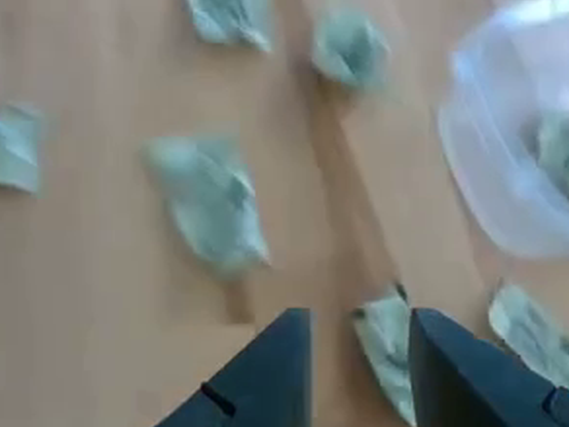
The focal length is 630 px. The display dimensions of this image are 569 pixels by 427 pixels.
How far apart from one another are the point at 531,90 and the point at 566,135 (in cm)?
2.6

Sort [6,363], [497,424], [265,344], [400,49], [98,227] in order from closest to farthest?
[497,424]
[265,344]
[6,363]
[98,227]
[400,49]

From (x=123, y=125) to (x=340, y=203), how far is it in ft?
0.269

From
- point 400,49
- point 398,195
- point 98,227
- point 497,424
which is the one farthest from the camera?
point 400,49

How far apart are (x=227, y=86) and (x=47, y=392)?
12.7cm

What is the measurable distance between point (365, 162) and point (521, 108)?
0.085 metres

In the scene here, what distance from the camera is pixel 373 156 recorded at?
24.8 centimetres

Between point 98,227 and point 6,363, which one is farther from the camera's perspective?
point 98,227

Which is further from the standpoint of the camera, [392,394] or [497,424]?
[392,394]

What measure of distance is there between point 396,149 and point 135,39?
109 millimetres

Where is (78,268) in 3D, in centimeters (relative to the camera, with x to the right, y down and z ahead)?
(-6.4, 1.7, 20.1)

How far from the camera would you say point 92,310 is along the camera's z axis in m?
0.196

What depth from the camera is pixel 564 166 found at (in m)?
0.265

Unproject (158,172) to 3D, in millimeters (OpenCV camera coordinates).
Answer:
(-43, -14, 223)

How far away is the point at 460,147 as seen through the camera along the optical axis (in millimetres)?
258

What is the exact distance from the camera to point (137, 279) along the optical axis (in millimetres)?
204

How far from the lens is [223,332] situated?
20.2cm

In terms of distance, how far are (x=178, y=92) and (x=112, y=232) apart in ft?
0.203

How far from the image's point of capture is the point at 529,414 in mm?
65

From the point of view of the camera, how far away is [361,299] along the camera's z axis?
219mm

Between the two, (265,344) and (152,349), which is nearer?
(265,344)

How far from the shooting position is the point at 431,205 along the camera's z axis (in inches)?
9.58

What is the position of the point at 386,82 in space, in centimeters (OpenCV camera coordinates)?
(4.3, -5.5, 26.6)
